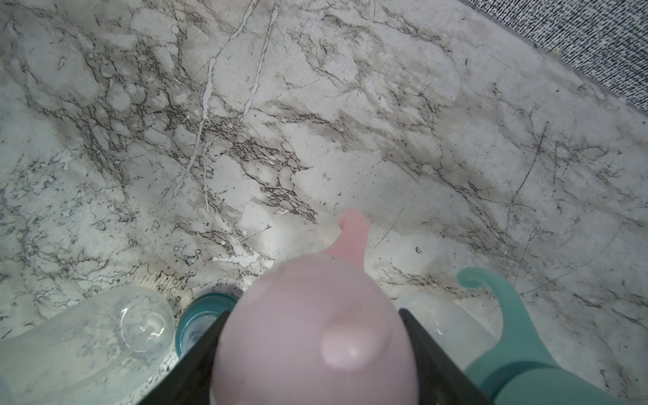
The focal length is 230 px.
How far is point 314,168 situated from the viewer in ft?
0.793

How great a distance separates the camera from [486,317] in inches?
8.95

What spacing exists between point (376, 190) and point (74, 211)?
309 millimetres

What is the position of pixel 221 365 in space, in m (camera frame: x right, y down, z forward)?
(-0.029, 0.049, 0.071)

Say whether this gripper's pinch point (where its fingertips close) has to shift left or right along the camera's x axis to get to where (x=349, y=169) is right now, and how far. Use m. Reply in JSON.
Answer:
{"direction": "right", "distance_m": 0.035}

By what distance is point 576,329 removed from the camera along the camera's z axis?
22.8cm

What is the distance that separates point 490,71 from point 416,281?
0.242 metres

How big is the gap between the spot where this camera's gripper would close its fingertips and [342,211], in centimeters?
14.8

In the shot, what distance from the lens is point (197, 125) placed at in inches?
9.59

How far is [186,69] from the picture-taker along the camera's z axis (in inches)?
9.89

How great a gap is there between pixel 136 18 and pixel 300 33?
0.615ft

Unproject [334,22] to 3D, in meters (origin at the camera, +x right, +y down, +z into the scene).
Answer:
(0.023, -0.190, 0.265)

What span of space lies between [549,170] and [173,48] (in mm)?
436

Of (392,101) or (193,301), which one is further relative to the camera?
(392,101)

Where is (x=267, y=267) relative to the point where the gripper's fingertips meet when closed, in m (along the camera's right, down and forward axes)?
(-0.049, 0.015, 0.133)

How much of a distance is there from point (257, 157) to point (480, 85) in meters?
0.266

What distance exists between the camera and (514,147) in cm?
25.2

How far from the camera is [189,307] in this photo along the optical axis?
0.205 m

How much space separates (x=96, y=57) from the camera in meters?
0.250

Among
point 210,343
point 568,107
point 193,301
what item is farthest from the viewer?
point 568,107

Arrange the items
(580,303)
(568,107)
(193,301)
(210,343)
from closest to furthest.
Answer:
(210,343)
(193,301)
(580,303)
(568,107)

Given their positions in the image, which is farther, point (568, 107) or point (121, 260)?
point (568, 107)

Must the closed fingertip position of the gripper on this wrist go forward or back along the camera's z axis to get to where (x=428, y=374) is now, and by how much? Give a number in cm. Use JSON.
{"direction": "back", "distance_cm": 1.9}

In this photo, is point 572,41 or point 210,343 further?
point 572,41

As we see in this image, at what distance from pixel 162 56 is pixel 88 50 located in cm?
8.2

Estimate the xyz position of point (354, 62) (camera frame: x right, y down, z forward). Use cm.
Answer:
(4.4, -14.2, 25.9)

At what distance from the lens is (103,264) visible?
0.223 meters
